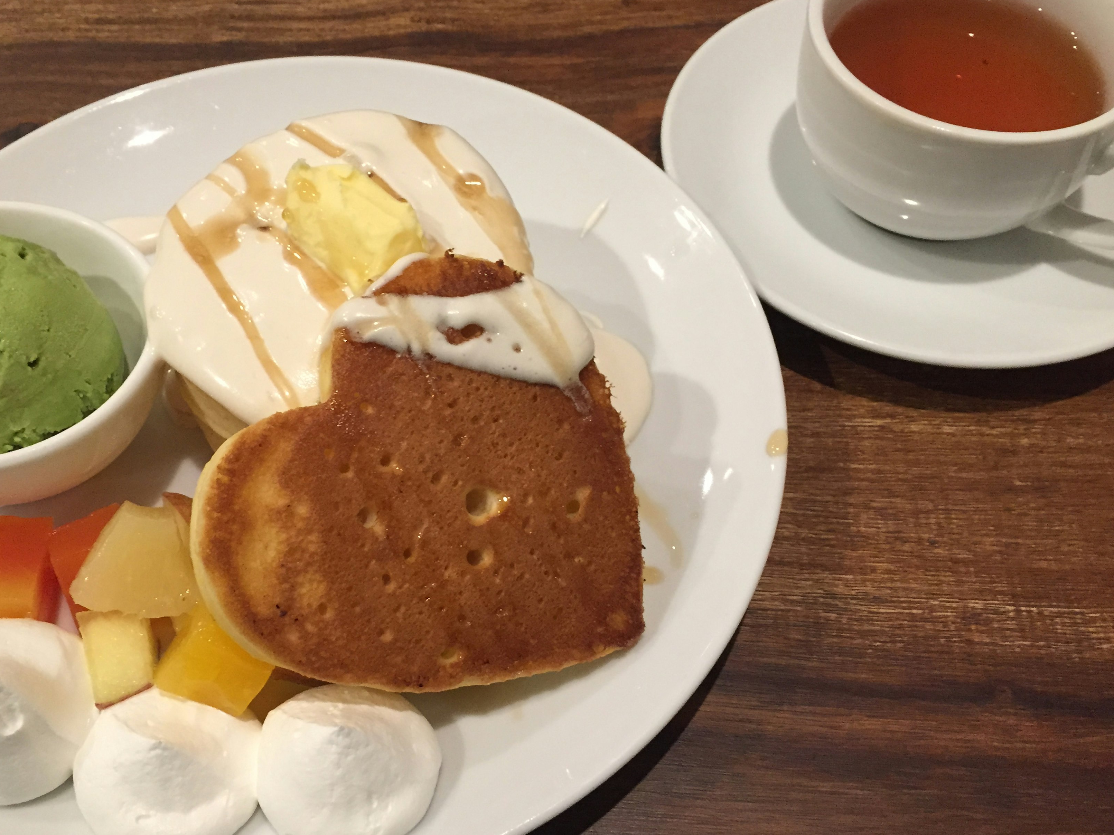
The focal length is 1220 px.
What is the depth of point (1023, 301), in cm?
35.9
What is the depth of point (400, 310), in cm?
30.0
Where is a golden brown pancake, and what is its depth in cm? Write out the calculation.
Position in the image: (426, 519)
Endpoints: (191, 539), (633, 503)
Size in the image = sqrt((633 - 191)^2 + (539 - 503)^2) = 443 px
True size ≈ 10.9 cm
Depth = focal length * true size / size in the image = 1220 * 10.9 / 443 = 30.0 cm
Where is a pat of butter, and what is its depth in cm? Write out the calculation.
Position in the image: (349, 222)
Endpoints: (288, 182), (404, 255)
Size in the image = sqrt((404 - 288)^2 + (255 - 182)^2) = 137 px
True size ≈ 3.6 cm
Depth = focal length * true size / size in the image = 1220 * 3.6 / 137 = 32.1 cm
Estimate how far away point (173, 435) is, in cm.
35.3
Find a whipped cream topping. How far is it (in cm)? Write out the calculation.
Position in the image: (272, 283)
Endpoints: (155, 344), (471, 148)
Size in the image = sqrt((471 - 155)^2 + (344 - 148)^2) = 372 px
True size ≈ 9.8 cm
Depth = focal length * true size / size in the image = 1220 * 9.8 / 372 = 32.1 cm
